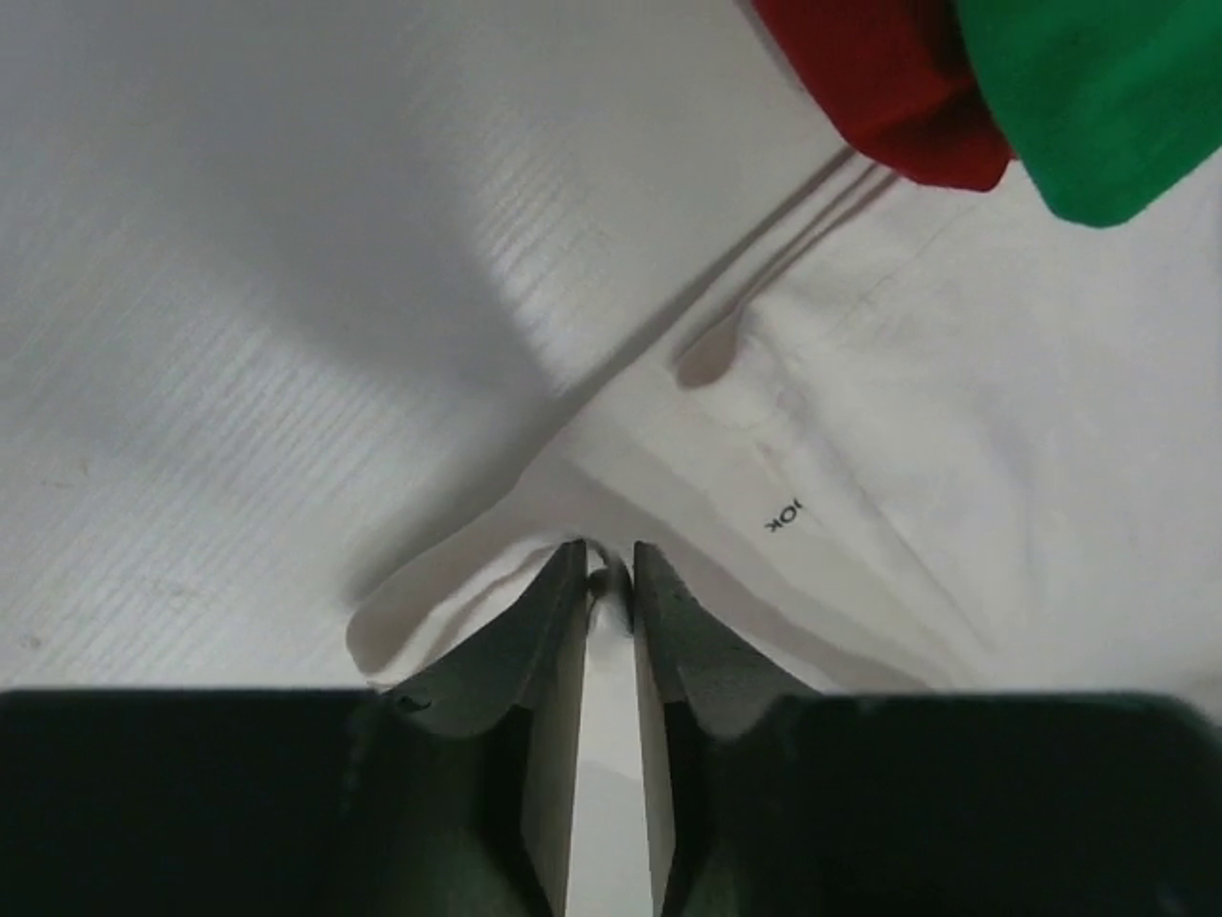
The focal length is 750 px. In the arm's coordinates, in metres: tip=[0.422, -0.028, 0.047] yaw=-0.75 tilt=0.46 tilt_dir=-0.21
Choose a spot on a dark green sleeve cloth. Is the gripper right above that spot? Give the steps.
Dark green sleeve cloth: pixel (1100, 90)
Where the gripper would land: (551, 482)
Offset right in the image ≈ 0.060 m
Offset up in the image ≈ 0.086 m
Image right, in the arm's axes = (cos(yaw), sin(yaw)) = (cos(-0.75), sin(-0.75)) = (0.732, -0.682)
Image up, in the arm's axes = (-sin(yaw), cos(yaw)) = (0.682, 0.732)
Move = offset right × image right + offset up × image up = 0.060 × (0.732, -0.682) + 0.086 × (0.682, 0.732) = (0.103, 0.022) m
New position = tip + move = (0.422, -0.028) + (0.103, 0.022) = (0.525, -0.006) m
Distance to move = √(0.103² + 0.022²) = 0.105 m
Lined up (within 0.02 m)? 0.105 ≥ 0.02, so no
